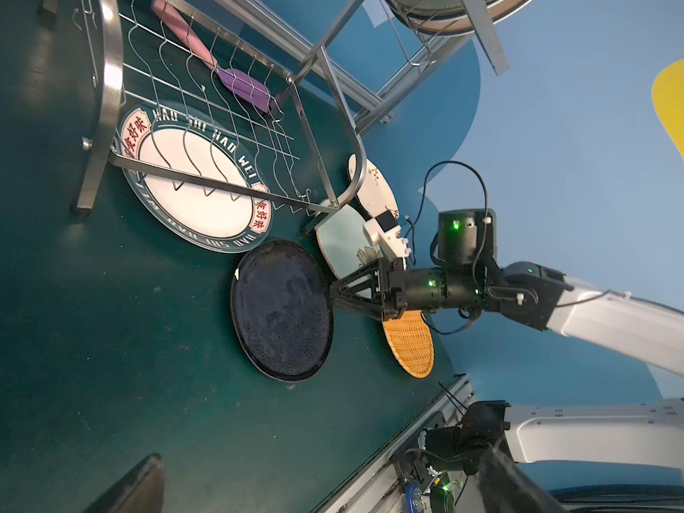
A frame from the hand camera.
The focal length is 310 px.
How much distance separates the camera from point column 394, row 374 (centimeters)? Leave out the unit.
55.6
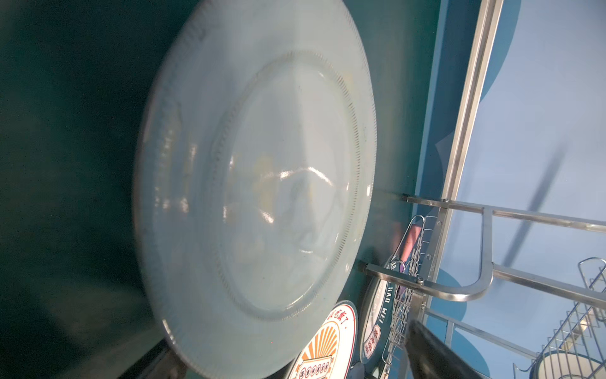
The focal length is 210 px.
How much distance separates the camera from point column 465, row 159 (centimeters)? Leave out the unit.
49.4
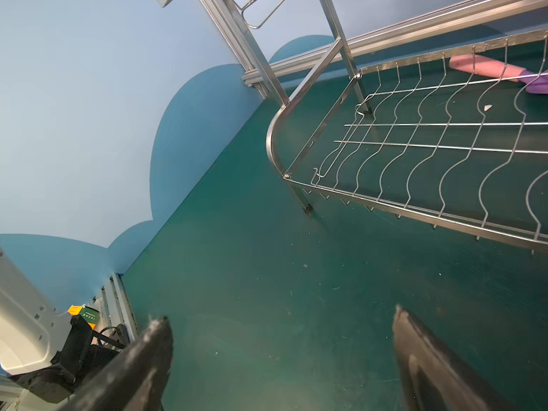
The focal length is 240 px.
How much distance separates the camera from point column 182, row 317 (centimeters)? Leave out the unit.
44.7
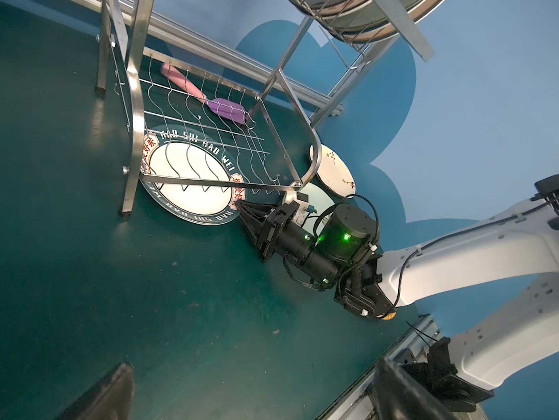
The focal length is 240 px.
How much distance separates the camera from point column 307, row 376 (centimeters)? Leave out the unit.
36.1
